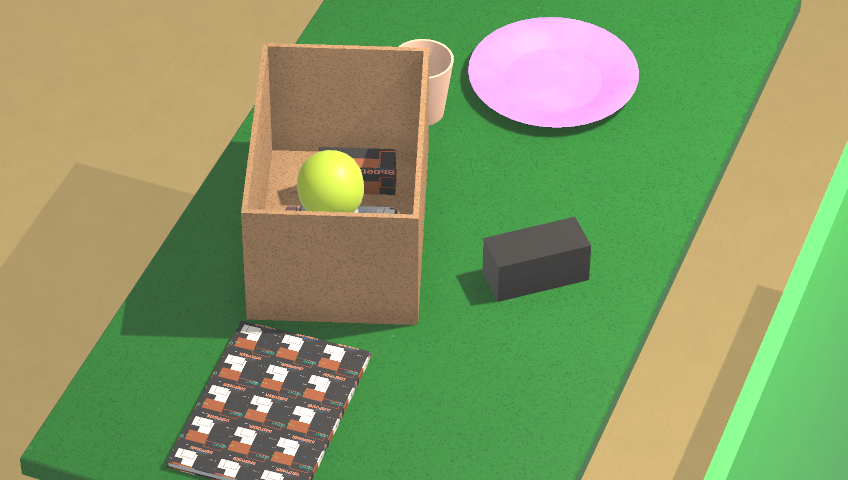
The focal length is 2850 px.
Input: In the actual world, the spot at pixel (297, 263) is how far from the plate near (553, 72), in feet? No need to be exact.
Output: approx. 2 ft
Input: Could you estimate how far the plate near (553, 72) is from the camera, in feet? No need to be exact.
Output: approx. 12 ft
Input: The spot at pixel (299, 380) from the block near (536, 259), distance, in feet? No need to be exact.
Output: approx. 1 ft
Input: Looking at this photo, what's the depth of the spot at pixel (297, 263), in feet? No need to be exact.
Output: approx. 11 ft
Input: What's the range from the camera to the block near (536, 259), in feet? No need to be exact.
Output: approx. 11 ft
